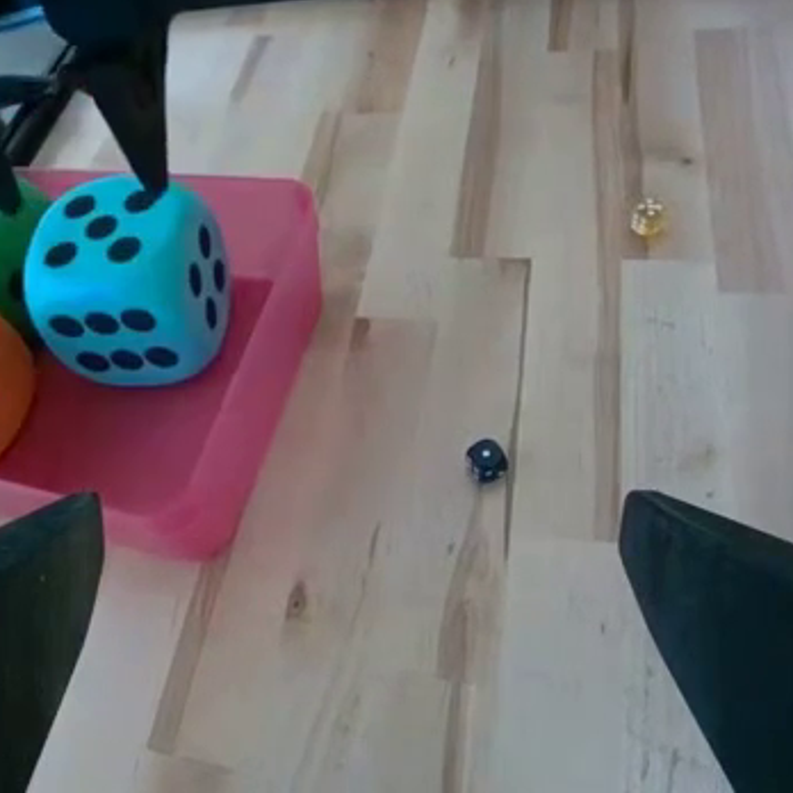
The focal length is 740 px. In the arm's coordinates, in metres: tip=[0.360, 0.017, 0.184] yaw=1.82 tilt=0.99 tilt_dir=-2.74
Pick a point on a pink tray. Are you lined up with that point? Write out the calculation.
Pink tray: pixel (251, 431)
Spot straight below the gripper: (449, 754)
Error right in the image ≈ -0.073 m
Error up in the image ≈ 0.132 m
Image right, in the arm's axes = (cos(yaw), sin(yaw)) = (cos(1.82), sin(1.82)) = (-0.247, 0.969)
Image up, in the arm's axes = (-sin(yaw), cos(yaw)) = (-0.969, -0.247)
Move = error right × image right + error up × image up = -0.073 × (-0.247, 0.969) + 0.132 × (-0.969, -0.247) = (-0.110, -0.103) m
Goal = tip + move = (0.360, 0.017) + (-0.110, -0.103) = (0.250, -0.086) m
Distance to move = √((-0.110)² + (-0.103)²) = 0.151 m
Lined up (within 0.02 m)? 0.151 ≥ 0.02, so no
